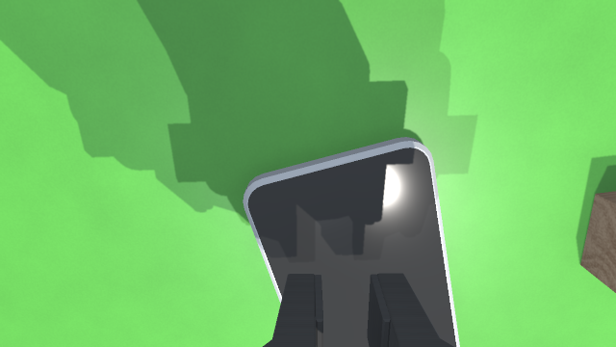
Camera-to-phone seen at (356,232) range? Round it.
approx. 13cm
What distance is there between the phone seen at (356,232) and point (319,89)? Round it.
approx. 6cm
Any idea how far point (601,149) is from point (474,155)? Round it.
approx. 5cm
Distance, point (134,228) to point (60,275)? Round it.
approx. 4cm
